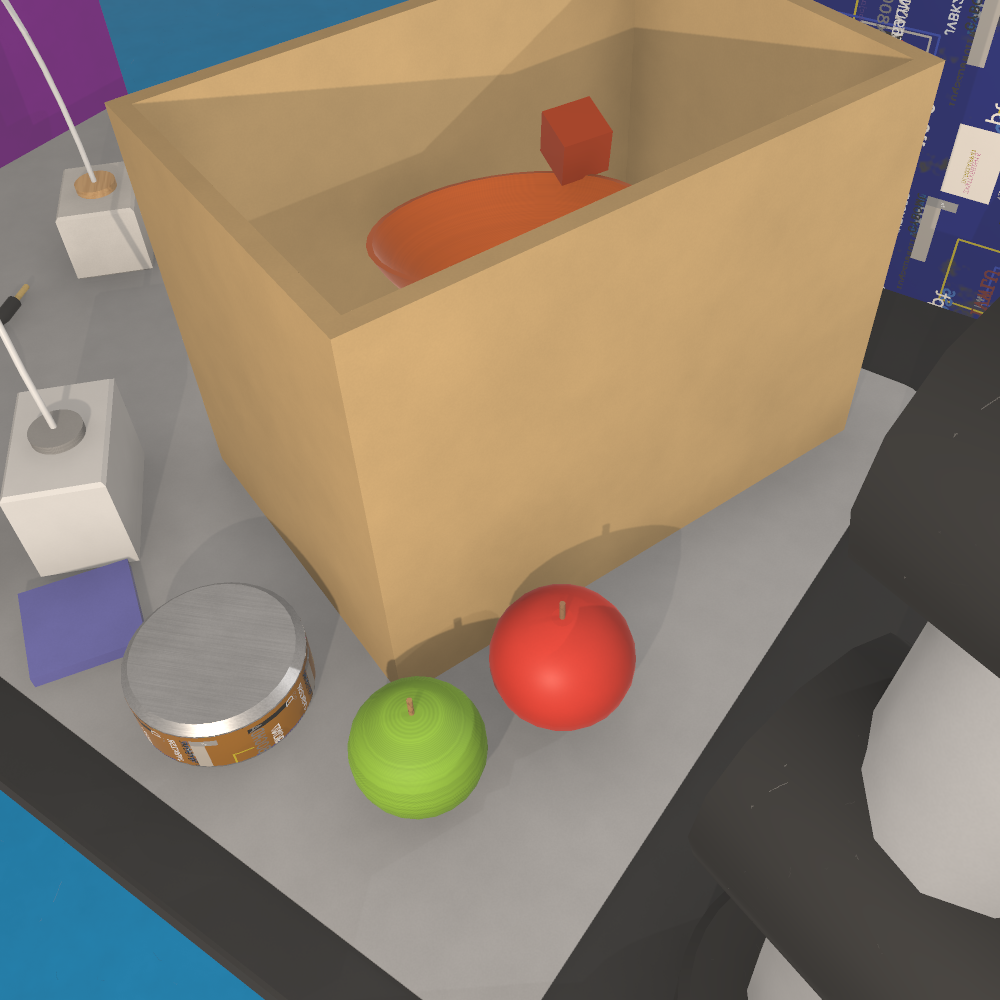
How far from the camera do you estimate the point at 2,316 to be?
716 millimetres

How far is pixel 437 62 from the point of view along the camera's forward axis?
543 mm

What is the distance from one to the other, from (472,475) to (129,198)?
41.7 centimetres

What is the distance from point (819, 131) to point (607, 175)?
237mm

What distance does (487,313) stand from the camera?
15.40 inches

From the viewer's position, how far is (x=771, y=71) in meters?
0.535

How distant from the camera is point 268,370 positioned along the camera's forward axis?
1.453ft

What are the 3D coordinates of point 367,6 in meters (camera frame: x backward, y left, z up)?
(-2.572, 0.314, 1.169)

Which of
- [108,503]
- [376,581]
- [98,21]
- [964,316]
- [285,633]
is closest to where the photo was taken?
[376,581]

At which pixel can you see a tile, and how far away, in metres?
(79, 621), 0.547 metres

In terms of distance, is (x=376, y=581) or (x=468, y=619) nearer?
(x=376, y=581)

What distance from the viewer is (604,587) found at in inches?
21.95

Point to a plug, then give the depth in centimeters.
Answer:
[12,305], 72.4 centimeters

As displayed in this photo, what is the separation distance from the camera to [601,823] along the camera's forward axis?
18.59 inches

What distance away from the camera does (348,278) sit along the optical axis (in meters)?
0.594

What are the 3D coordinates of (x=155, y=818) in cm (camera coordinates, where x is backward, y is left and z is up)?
(-48.3, 15.3, -14.2)

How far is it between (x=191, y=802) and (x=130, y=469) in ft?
0.643

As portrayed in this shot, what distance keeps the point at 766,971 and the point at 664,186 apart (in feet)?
0.912

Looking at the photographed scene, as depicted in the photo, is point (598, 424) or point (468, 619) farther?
point (468, 619)
